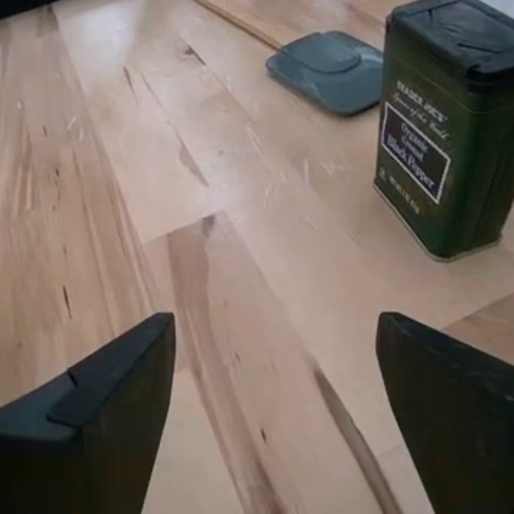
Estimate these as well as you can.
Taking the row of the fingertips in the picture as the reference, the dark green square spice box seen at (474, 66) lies above it.
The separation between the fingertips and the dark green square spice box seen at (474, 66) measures 9.6 cm.
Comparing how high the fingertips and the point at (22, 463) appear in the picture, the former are higher.
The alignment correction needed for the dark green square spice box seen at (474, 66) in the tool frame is 5.7 cm right and 6.0 cm up.
